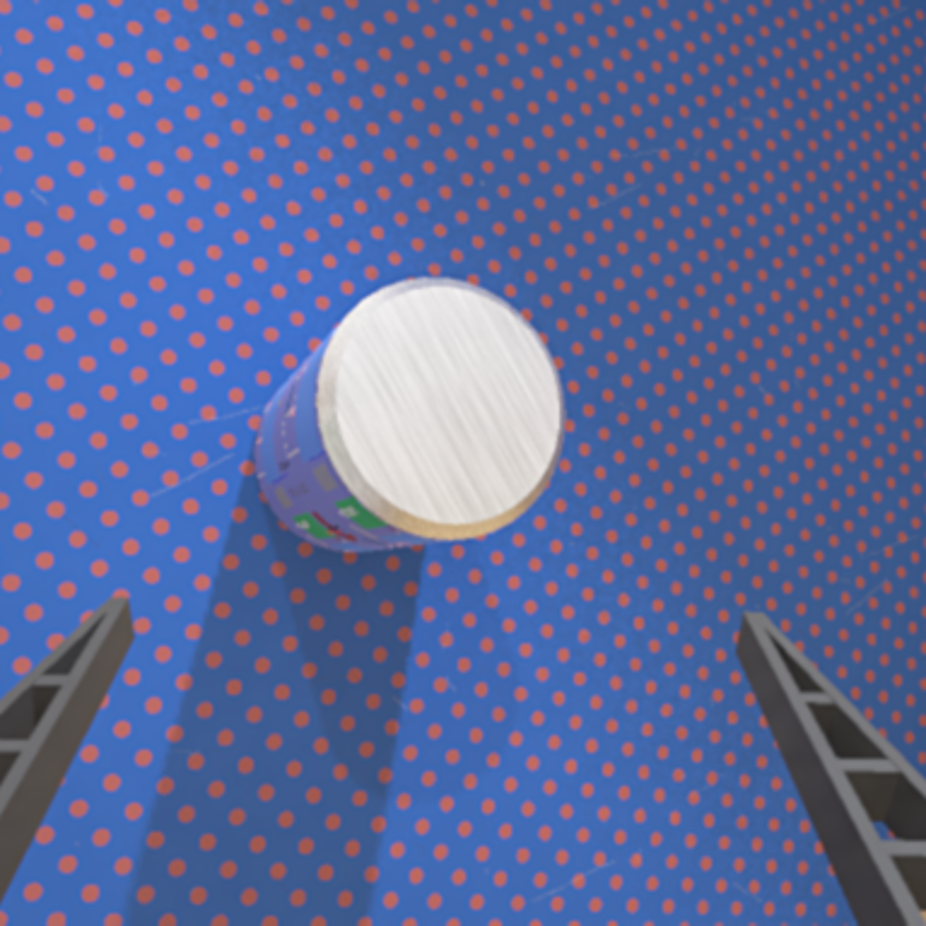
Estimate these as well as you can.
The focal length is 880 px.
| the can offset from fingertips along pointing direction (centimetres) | 8.8 |
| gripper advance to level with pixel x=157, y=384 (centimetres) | 17.1 |
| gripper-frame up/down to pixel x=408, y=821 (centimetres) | 17.3 down |
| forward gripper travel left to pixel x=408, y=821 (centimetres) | 11.1 |
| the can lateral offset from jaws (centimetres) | 0.7 to the left |
